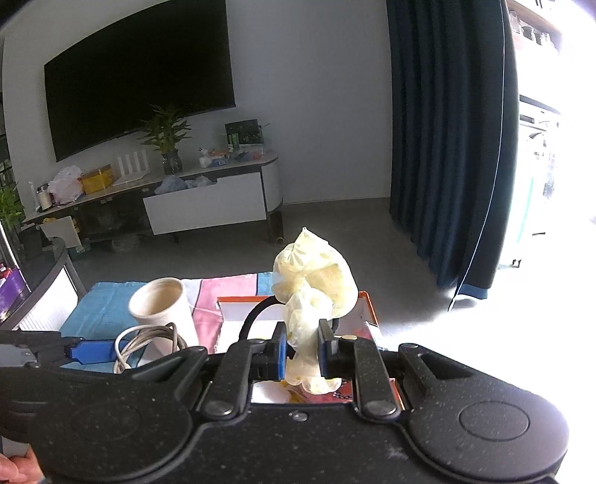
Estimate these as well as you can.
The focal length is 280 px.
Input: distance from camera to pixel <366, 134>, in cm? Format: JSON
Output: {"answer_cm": 144.6}
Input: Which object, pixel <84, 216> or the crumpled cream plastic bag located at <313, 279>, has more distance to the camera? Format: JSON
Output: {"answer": "pixel <84, 216>"}
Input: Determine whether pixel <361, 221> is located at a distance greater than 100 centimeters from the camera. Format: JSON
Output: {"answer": true}
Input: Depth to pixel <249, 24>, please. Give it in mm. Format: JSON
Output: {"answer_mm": 1067}
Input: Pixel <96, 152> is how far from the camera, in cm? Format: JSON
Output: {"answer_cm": 132.3}
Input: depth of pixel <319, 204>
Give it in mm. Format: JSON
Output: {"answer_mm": 1705}
